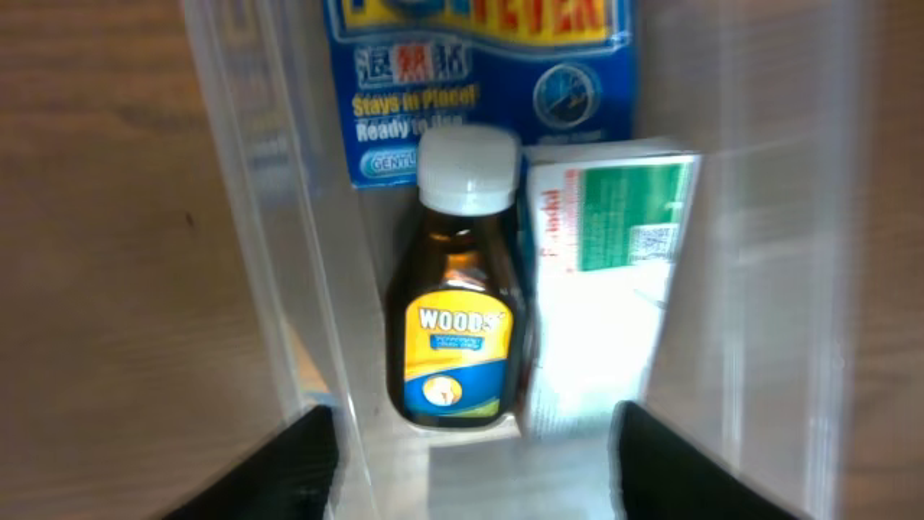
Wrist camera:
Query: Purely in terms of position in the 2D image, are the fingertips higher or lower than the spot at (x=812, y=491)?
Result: higher
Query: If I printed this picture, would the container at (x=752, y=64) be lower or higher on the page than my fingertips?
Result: higher
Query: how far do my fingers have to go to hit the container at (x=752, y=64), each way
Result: 121mm right, 61mm up and 142mm forward
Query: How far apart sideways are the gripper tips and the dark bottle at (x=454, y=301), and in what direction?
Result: 4mm left
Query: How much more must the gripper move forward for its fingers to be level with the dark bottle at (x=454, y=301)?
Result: about 63mm
